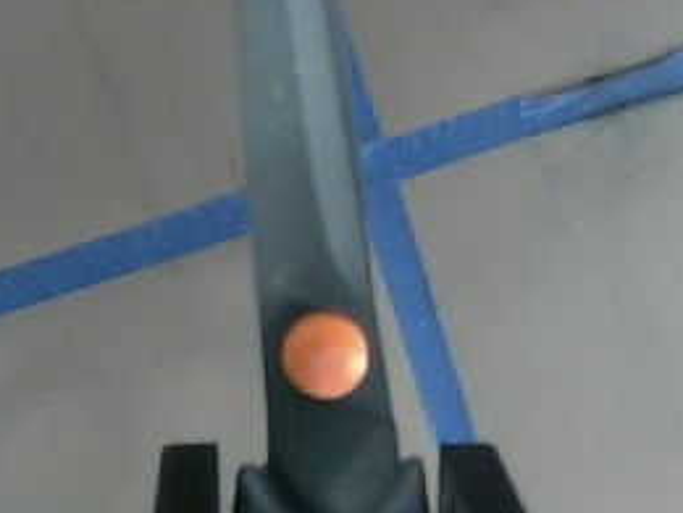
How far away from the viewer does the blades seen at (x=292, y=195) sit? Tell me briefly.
From the lens, the blades seen at (x=292, y=195) is about 5.5 in away.
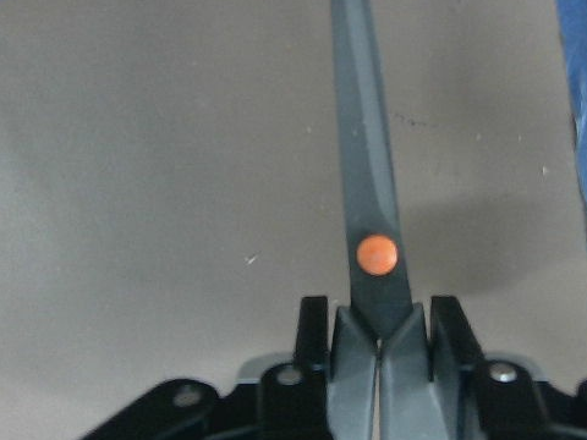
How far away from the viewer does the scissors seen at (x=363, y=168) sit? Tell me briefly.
From the lens, the scissors seen at (x=363, y=168) is about 5.4 in away.
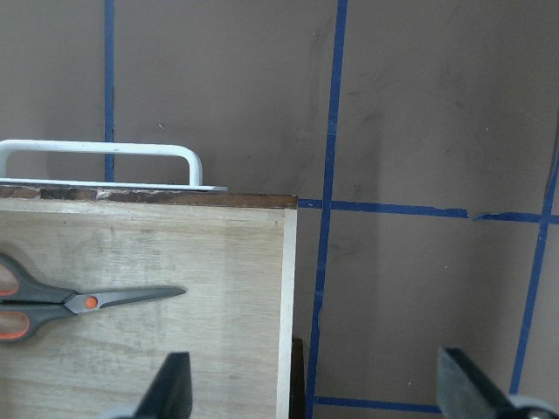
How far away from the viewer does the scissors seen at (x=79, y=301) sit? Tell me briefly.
From the lens, the scissors seen at (x=79, y=301) is about 13.5 in away.
